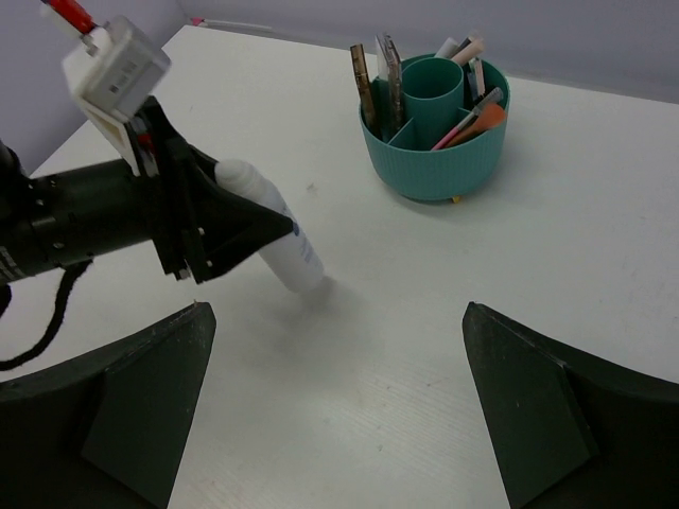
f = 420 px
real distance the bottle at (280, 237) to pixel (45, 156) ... 63.0 cm.
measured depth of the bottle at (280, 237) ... 32.4 cm.
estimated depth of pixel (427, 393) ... 36.6 cm.
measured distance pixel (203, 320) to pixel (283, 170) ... 43.1 cm.
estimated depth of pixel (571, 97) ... 50.2 cm.
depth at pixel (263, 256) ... 37.2 cm.
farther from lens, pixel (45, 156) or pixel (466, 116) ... Pixel (45, 156).
